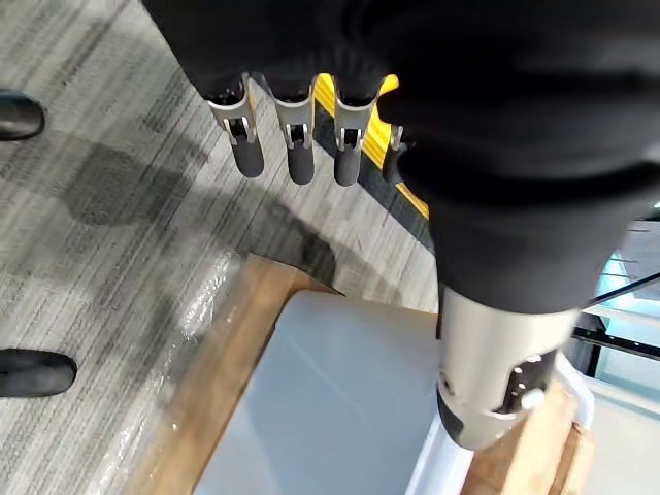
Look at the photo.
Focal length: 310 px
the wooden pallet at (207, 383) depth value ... 0.513 metres
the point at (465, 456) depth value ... 0.218 metres
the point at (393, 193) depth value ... 0.739 metres
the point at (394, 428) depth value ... 0.260 metres
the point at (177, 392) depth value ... 0.492 metres
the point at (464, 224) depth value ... 0.066 metres
